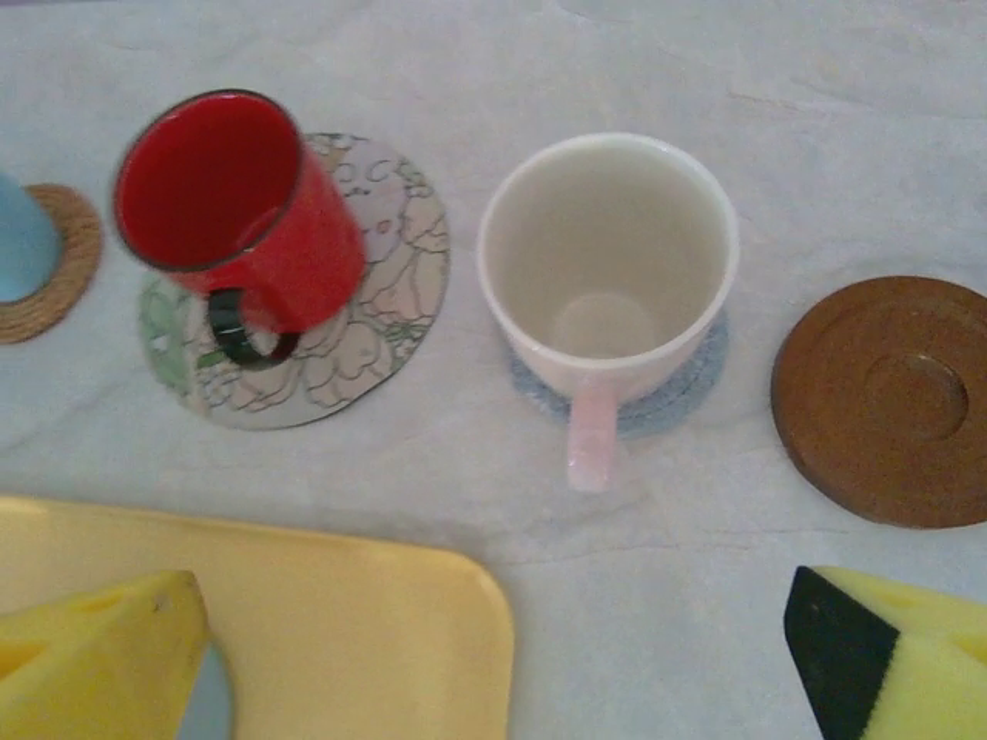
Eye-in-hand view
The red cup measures 0.08 m across.
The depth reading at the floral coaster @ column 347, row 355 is 0.31 m.
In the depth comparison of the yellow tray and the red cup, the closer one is the yellow tray.
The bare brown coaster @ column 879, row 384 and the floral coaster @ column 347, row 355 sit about 0.25 m from each other.
